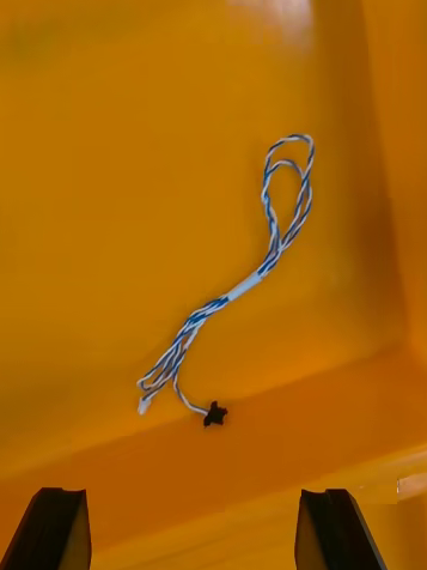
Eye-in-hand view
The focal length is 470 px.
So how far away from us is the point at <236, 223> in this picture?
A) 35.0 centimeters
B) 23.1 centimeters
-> B
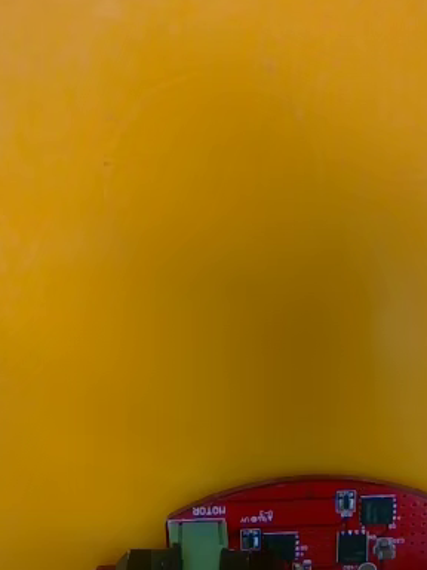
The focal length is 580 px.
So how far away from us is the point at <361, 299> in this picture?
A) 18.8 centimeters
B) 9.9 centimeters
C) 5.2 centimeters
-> B
